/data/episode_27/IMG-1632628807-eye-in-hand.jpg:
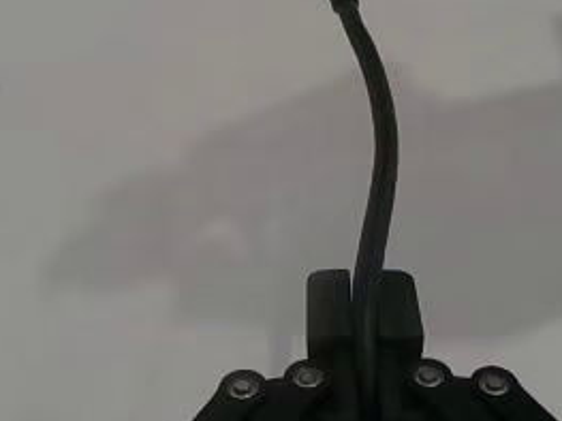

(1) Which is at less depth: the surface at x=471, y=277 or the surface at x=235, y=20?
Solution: The surface at x=471, y=277.
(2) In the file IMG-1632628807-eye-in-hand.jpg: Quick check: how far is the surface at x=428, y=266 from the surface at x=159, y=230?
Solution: Approximately 0.088 metres.
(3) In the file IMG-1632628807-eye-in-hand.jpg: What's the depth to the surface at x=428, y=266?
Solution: Approximately 0.246 metres.
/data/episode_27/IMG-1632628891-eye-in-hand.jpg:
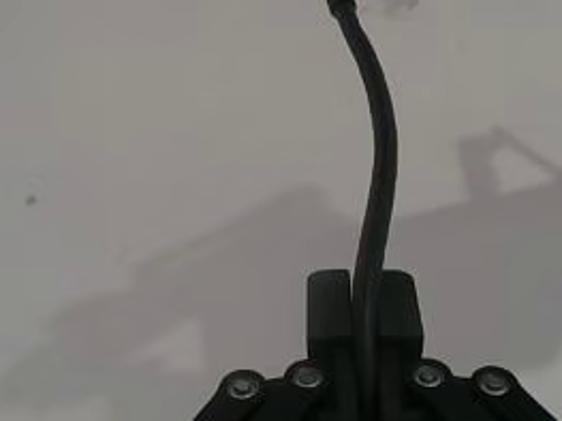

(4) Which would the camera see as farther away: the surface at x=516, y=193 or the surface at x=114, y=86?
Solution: The surface at x=114, y=86.
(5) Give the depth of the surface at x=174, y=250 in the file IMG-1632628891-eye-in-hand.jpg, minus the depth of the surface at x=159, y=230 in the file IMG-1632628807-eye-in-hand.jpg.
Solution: 0.079 metres.
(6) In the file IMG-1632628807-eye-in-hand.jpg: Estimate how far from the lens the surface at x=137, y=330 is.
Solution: Approximately 0.258 metres.
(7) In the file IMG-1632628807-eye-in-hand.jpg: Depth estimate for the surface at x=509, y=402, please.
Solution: Approximately 0.147 metres.
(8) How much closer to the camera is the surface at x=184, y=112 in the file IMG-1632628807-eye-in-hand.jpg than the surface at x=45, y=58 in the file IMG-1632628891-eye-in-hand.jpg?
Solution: 0.171 metres.
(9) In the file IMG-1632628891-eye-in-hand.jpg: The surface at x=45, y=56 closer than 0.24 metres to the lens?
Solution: No.
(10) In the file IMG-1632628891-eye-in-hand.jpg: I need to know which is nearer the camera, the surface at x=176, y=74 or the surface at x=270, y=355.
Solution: The surface at x=270, y=355.
